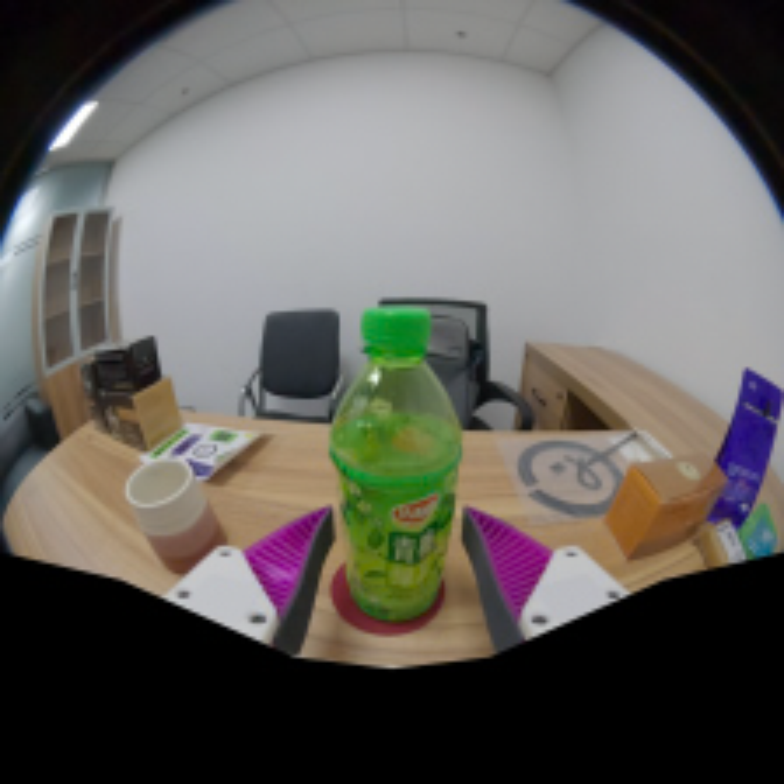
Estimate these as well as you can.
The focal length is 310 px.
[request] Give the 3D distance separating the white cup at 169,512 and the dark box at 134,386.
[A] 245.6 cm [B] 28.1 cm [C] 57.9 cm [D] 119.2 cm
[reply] [B] 28.1 cm
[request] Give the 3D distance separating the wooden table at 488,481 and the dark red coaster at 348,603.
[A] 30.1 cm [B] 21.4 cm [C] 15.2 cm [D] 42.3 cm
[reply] [B] 21.4 cm
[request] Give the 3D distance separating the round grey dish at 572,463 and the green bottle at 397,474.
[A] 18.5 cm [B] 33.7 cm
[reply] [B] 33.7 cm
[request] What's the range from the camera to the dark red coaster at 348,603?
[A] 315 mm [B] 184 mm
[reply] [B] 184 mm
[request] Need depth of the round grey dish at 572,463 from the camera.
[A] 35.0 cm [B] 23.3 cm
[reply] [A] 35.0 cm
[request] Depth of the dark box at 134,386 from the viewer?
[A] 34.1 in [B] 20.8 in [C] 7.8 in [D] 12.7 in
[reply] [D] 12.7 in
